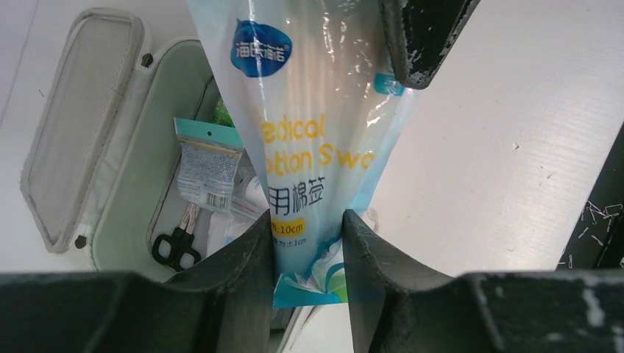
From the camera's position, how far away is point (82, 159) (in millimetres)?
294

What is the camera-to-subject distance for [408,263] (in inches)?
3.30

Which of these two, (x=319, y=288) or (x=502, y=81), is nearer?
(x=319, y=288)

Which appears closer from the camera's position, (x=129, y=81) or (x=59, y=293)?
(x=59, y=293)

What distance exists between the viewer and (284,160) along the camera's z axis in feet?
0.358

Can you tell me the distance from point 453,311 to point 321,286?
10.2cm

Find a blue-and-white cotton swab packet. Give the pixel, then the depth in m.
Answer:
(316, 147), 0.113 m

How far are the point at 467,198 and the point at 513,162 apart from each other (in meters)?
0.053

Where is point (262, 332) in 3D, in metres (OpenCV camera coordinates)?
(-0.016, 0.048, 0.098)

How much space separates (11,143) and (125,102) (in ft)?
0.986

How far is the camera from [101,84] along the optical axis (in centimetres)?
30.1

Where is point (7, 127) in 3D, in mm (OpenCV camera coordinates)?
(-437, -73, 448)

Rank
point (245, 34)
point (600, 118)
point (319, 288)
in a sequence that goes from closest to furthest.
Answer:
point (245, 34) < point (319, 288) < point (600, 118)

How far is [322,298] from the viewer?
138 millimetres

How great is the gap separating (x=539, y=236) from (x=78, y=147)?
443 mm

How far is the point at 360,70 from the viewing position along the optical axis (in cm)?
10.9

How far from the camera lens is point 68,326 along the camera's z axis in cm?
3.1

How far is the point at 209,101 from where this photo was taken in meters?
0.361
